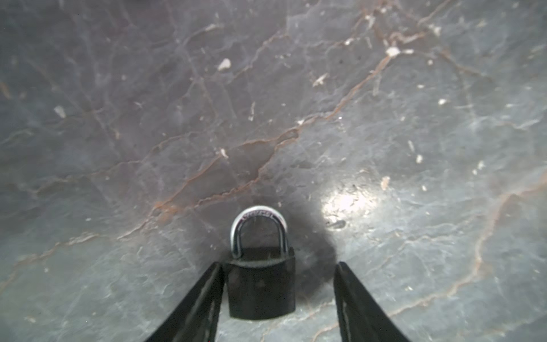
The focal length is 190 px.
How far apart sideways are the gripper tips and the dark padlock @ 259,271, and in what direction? Around 0.7 cm left.
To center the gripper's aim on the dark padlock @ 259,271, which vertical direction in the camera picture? Go up.
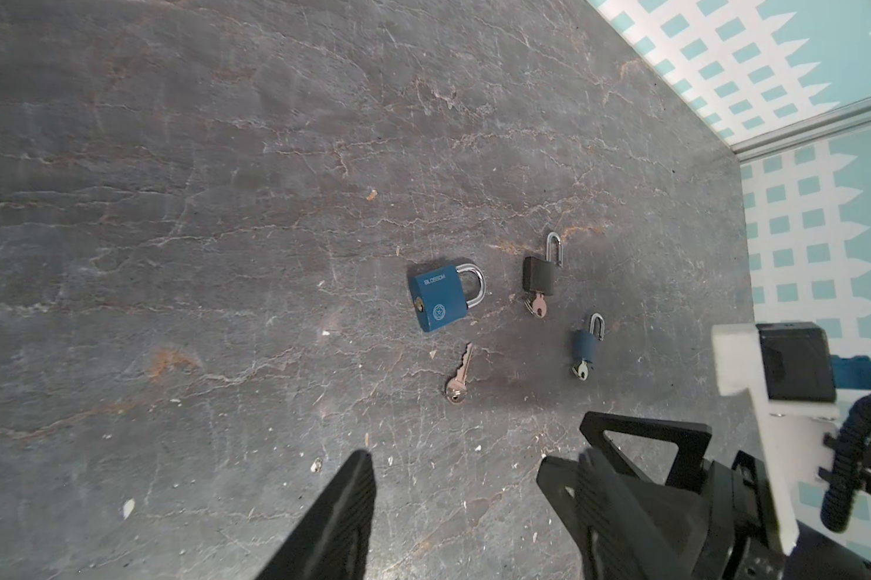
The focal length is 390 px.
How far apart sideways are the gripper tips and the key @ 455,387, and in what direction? Around 1.0 cm left.
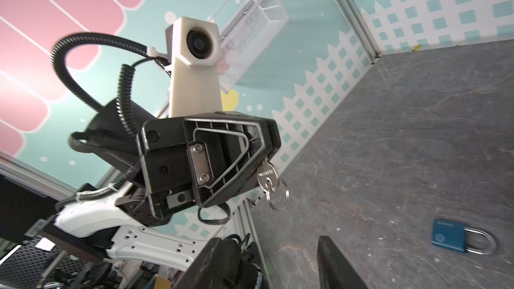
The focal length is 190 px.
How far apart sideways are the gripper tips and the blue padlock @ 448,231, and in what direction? Around 25.9 cm right.
